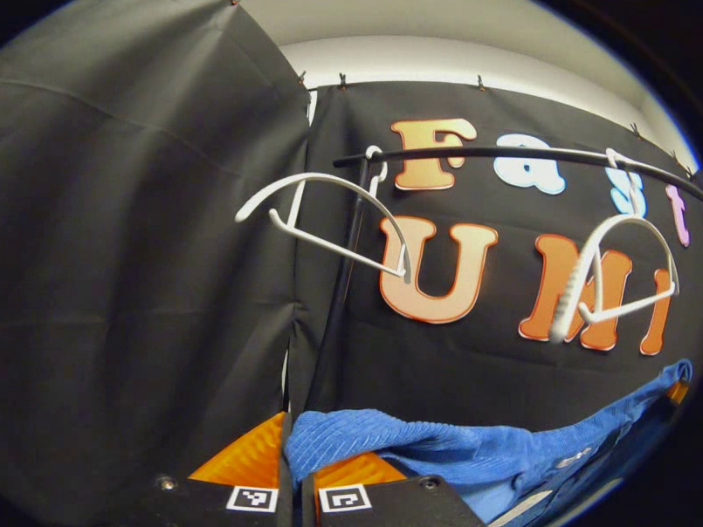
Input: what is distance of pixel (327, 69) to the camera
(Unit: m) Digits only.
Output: 0.971
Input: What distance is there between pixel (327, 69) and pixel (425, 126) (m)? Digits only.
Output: 0.608
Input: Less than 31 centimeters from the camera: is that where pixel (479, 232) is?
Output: no
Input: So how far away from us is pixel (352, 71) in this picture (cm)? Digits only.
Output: 96.5
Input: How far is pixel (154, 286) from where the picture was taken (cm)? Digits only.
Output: 42.1
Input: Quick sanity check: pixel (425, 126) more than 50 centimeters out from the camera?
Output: yes
